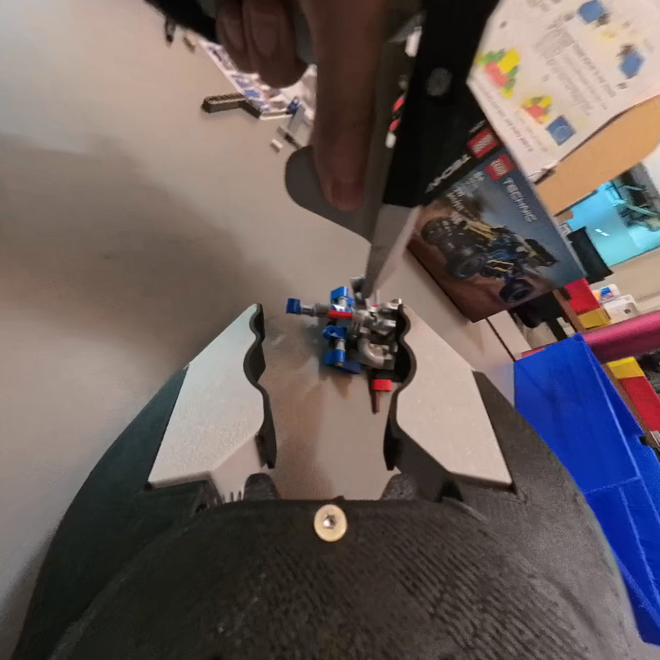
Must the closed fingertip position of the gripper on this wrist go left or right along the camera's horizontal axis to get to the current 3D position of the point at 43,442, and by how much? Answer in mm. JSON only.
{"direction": "left", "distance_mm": 96}

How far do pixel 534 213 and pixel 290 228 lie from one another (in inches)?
10.90

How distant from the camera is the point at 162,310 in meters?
0.135

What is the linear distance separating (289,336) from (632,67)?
53.9 centimetres

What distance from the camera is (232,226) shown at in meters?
0.187

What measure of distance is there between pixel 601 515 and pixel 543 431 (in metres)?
0.192

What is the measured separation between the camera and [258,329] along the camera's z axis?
12.0cm

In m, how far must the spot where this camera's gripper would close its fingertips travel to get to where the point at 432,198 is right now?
0.260

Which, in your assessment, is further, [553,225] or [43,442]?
[553,225]

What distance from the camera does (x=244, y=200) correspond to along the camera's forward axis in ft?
0.674

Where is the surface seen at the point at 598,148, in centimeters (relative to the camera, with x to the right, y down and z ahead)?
(35.0, -23.7, 36.1)

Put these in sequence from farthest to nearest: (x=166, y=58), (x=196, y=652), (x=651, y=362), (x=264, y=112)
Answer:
(x=651, y=362) > (x=264, y=112) > (x=166, y=58) > (x=196, y=652)

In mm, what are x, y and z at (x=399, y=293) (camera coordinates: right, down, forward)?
(78, -42, 312)

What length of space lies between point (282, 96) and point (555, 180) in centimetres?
37.0

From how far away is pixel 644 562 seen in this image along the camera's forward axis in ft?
1.080

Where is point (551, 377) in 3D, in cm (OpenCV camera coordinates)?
(32.3, 6.9, 40.4)

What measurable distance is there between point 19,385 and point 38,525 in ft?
0.148

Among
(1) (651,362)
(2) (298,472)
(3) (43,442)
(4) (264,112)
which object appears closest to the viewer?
(3) (43,442)

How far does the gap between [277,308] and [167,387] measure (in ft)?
0.353

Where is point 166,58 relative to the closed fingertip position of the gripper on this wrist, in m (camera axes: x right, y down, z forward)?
(-0.124, -0.192, 0.058)

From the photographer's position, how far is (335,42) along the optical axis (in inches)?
3.04

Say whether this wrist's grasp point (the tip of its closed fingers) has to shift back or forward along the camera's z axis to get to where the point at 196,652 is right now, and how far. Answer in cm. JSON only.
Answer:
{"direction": "back", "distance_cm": 11.6}

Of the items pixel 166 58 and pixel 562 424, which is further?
pixel 562 424

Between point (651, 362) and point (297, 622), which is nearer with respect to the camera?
point (297, 622)

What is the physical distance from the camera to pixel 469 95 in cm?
26.8

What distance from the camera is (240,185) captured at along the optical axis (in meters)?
0.208

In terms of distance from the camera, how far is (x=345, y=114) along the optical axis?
8.9 centimetres
